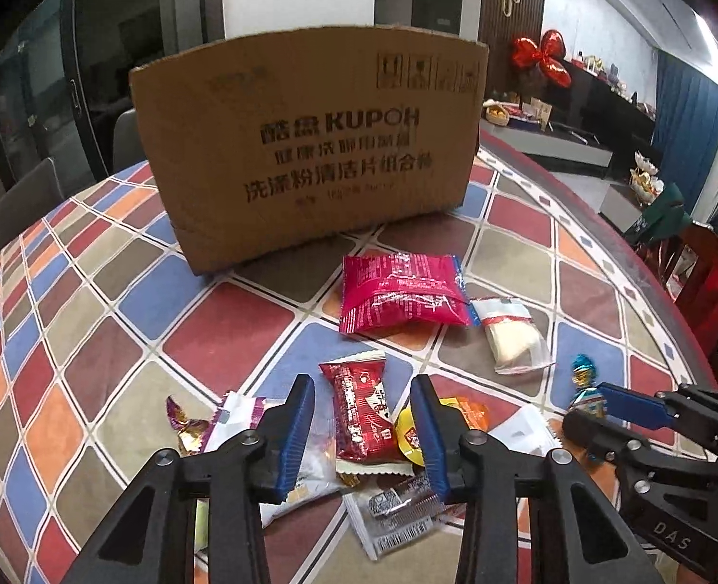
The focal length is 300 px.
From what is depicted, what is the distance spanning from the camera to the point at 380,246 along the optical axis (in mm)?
217

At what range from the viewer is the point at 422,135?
0.178 metres

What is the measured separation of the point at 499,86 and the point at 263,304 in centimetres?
259.8

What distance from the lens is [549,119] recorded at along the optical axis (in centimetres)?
191.0

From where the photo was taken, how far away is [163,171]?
4.99 inches

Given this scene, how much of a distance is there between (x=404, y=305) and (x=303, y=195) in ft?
0.307

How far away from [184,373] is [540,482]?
6.87 inches

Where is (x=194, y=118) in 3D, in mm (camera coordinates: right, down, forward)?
(-85, -91, 116)

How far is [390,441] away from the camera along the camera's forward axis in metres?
0.111

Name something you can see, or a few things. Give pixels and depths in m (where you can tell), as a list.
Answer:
- brown cardboard box (308, 143): 0.155 m
- red snack pack (360, 413): 0.118 m
- pink packet (401, 290): 0.160 m
- clear-wrapped white cake (509, 333)
- purple-gold candy (188, 422): 0.115 m

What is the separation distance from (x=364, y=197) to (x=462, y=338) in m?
0.114

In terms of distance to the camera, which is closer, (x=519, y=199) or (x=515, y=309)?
(x=515, y=309)

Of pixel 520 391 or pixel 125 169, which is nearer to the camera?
pixel 520 391

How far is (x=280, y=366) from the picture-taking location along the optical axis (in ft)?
0.495

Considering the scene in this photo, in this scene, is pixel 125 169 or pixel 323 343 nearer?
pixel 323 343

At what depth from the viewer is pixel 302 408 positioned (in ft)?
0.304

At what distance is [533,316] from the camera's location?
174mm

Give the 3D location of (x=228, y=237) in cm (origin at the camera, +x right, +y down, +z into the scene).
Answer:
(-8.4, -3.6, 17.5)
